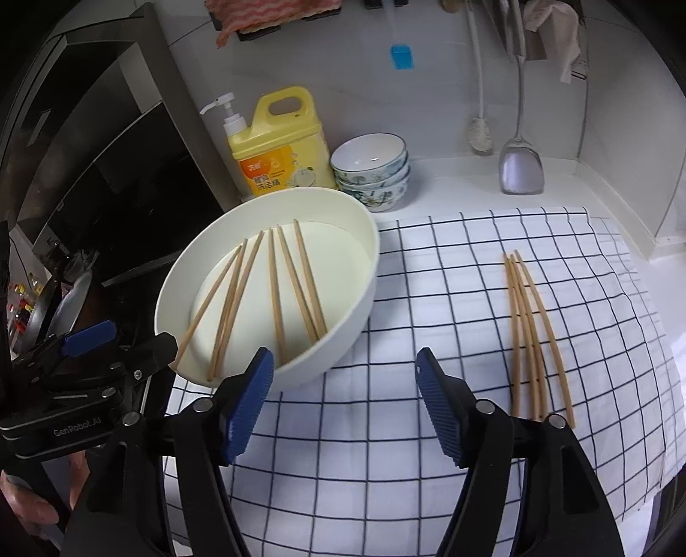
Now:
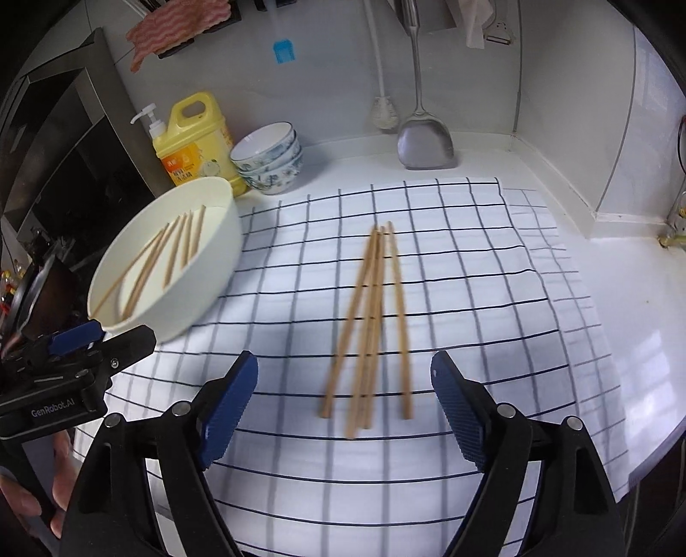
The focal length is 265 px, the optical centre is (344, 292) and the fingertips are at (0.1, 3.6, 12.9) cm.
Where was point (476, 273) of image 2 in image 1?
[589, 299]
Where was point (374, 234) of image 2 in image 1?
[507, 262]
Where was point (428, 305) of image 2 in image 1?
[567, 331]
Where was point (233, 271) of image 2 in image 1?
[372, 300]
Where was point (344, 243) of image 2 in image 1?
[483, 271]
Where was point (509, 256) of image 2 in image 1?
[607, 282]
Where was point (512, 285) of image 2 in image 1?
[614, 308]
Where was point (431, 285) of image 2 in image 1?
[564, 312]
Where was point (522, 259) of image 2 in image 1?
[615, 284]
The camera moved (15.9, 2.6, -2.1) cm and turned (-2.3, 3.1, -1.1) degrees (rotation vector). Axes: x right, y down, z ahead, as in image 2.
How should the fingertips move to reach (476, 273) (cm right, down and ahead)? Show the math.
Same point in image 1: (589, 299)
Lens distortion: too large to triangulate
Depth by eye ≈ 26.7 cm
Right of the camera ≈ 14.6 cm
Down from the camera ≈ -2.2 cm
From the fingertips = (right, down, depth) - fingertips = (14.6, -2.2, 26.7) - (0.1, 3.6, 12.9) = (14.5, -5.8, 13.8) cm
Between the fingers? no
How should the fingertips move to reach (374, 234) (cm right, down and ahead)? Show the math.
Same point in image 1: (507, 262)
Lens distortion: too large to triangulate
Depth by eye ≈ 31.8 cm
Right of the camera ≈ 3.7 cm
Down from the camera ≈ -7.1 cm
From the fingertips = (right, down, depth) - fingertips = (3.7, -7.1, 31.8) - (0.1, 3.6, 12.9) = (3.6, -10.7, 18.9) cm
Between the fingers? no
